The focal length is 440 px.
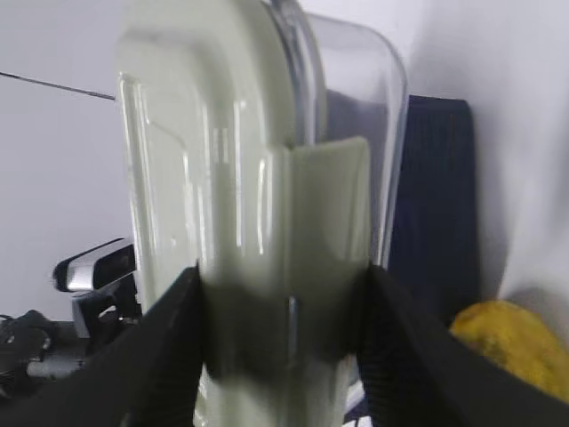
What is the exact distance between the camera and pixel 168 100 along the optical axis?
4.20 inches

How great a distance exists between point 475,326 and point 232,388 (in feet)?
0.692

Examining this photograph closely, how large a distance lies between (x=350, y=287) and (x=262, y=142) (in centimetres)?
4.1

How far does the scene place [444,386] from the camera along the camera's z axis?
0.215 ft

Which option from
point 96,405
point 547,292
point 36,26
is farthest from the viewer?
point 36,26

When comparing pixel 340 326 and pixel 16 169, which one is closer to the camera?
pixel 340 326

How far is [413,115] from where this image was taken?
0.954 feet

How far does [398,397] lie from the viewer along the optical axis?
80 mm

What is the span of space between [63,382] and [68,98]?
74.2cm

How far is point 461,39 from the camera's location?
0.380m

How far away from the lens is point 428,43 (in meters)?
0.421

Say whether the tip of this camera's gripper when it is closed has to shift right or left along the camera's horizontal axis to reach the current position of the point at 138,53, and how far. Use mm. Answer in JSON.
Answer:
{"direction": "left", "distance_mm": 39}

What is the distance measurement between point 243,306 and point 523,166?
27.7cm

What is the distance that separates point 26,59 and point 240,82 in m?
0.744

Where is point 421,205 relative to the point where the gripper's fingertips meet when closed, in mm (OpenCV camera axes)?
(90, -20, 165)

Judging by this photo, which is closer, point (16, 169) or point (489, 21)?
point (489, 21)

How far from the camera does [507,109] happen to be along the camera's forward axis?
0.324 meters

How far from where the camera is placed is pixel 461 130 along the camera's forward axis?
311 mm

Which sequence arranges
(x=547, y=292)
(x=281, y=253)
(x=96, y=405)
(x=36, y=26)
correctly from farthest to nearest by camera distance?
(x=36, y=26)
(x=547, y=292)
(x=281, y=253)
(x=96, y=405)

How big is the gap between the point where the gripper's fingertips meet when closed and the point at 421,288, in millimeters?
208

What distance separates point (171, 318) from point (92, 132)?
728mm

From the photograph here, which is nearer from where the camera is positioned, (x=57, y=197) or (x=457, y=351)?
(x=457, y=351)

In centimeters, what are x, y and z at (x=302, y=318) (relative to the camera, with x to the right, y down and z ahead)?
(0.3, 2.6, 9.3)

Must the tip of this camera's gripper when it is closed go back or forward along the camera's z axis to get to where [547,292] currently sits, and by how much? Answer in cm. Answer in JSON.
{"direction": "forward", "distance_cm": 15.7}

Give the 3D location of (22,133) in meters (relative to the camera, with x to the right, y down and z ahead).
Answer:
(-0.427, -0.103, 0.711)

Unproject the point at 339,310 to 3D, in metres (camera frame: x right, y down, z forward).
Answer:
(0.012, 0.026, 0.099)

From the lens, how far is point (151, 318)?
87 mm
